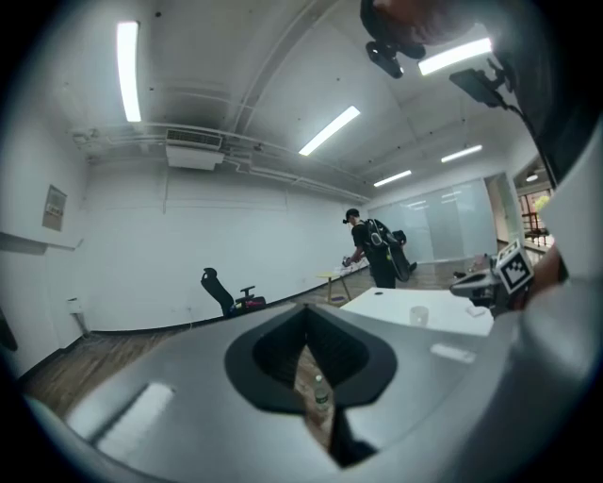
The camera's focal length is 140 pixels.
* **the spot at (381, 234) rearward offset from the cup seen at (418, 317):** 3.5 ft
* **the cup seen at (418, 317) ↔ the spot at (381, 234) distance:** 4.0 ft
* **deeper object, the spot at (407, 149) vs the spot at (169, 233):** the spot at (407, 149)
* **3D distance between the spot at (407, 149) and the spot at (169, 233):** 17.9 ft
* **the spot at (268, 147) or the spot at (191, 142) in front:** the spot at (191, 142)
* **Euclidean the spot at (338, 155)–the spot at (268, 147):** 6.1 ft
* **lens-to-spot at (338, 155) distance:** 11.0 ft
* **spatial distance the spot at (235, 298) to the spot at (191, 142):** 8.1 ft
